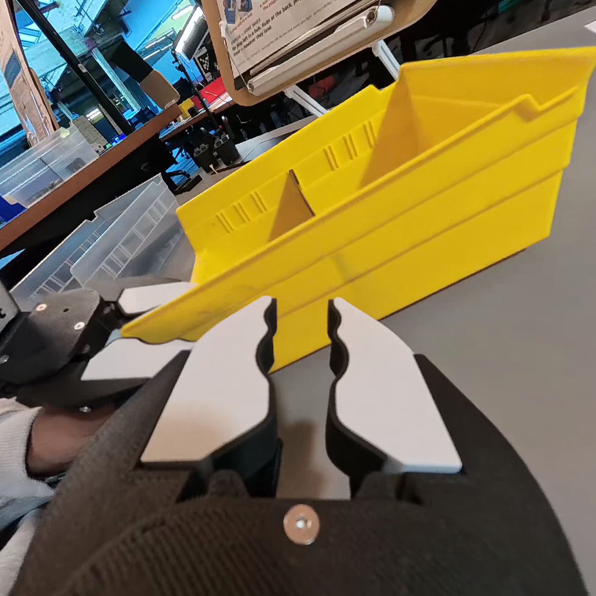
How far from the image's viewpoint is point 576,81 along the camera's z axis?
0.147m

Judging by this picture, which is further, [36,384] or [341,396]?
[36,384]

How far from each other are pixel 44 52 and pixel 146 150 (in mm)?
6773

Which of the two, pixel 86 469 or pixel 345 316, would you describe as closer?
pixel 86 469

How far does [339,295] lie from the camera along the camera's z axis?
7.76 inches

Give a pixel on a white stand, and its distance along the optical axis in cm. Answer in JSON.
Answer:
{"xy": [325, 49], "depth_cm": 37.1}

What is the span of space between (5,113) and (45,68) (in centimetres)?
98.6

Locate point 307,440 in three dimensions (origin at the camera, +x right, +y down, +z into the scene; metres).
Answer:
(0.007, 0.097, 0.194)

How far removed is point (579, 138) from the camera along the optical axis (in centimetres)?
26.9

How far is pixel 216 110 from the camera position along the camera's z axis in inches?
87.99

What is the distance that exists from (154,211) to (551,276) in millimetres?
583

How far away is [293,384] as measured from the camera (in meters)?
0.232

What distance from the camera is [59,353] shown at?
17.1 centimetres

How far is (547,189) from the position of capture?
6.89 inches

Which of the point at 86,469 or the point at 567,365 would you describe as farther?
the point at 567,365

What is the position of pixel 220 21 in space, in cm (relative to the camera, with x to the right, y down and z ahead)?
(-11.0, -39.3, 46.2)

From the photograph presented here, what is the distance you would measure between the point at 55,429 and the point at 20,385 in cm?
4.7

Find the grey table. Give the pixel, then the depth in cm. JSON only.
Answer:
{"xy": [526, 385], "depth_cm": 15.7}

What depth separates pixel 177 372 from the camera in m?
0.086
